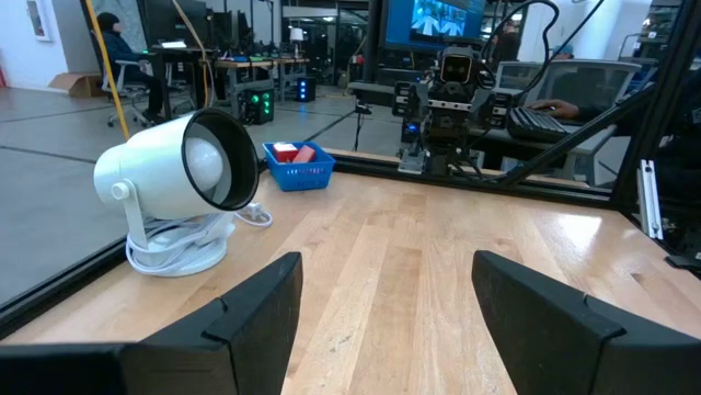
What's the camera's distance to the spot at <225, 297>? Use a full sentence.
The spot at <225, 297> is at a depth of 2.9 inches.

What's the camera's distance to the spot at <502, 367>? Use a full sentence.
The spot at <502, 367> is at a depth of 12.5 inches.

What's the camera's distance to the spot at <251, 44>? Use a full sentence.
The spot at <251, 44> is at a depth of 178.2 inches.

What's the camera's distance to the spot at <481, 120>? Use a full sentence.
The spot at <481, 120> is at a depth of 21.5 inches.

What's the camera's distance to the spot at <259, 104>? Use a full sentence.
The spot at <259, 104> is at a depth of 180.0 inches.

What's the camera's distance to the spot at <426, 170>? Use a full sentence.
The spot at <426, 170> is at a depth of 30.3 inches.

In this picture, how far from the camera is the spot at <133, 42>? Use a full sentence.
The distance between the camera and the spot at <133, 42> comes out to 165.3 inches.

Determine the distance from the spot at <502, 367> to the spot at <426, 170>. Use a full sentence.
A straight line from the spot at <502, 367> to the spot at <426, 170> would be 19.7 inches long.

